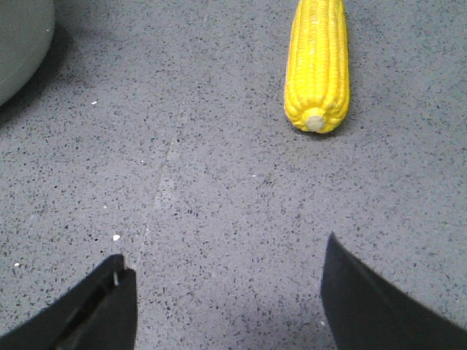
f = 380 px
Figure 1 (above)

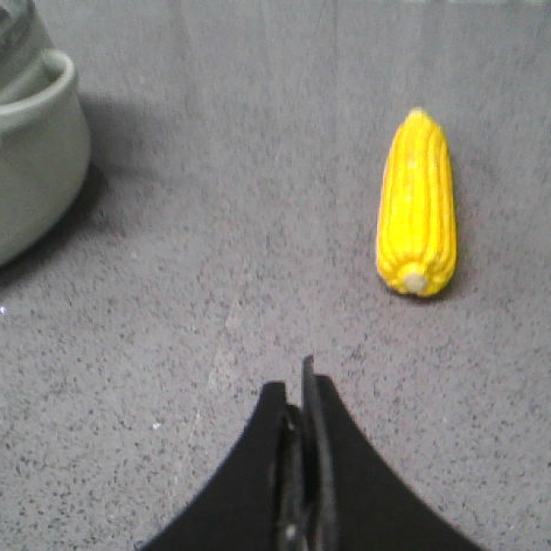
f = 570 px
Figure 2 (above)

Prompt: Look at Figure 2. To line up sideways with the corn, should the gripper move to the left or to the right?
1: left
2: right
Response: 2: right

